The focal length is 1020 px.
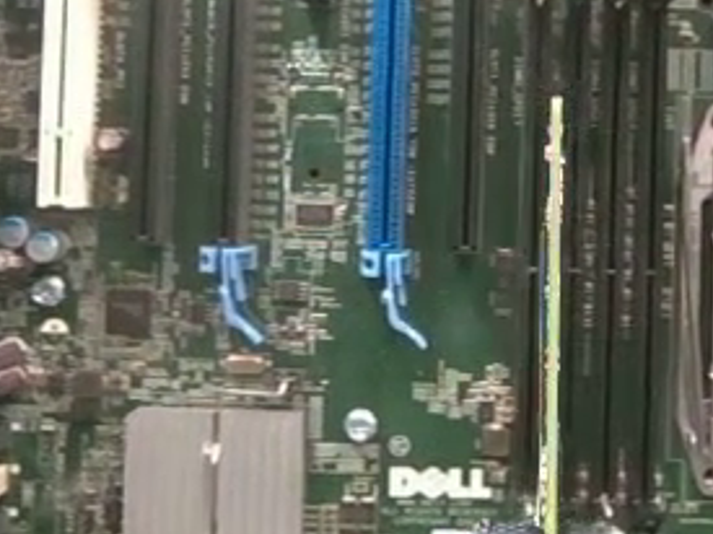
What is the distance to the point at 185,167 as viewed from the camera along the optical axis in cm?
27.6

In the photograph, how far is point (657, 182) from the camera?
26.0cm

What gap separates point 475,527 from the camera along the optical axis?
0.275 m

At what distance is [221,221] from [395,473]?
0.262 ft

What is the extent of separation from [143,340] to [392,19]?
0.349 ft

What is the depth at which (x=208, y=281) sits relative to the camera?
0.278 metres

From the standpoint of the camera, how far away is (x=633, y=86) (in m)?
0.261

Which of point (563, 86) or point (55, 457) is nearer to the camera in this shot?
point (563, 86)

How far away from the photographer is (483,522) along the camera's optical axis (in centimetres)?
27.4

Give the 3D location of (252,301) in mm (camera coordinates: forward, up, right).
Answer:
(277, -9, -26)

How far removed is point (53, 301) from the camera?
0.921 feet

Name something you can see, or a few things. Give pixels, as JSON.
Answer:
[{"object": "ram", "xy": [553, 320]}]

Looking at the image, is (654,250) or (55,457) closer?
(654,250)

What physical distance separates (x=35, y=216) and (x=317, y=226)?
73 millimetres

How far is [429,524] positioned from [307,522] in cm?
3.2

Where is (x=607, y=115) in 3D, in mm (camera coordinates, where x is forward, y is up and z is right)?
(260, 40, 66)

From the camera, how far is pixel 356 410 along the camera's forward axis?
0.274 m
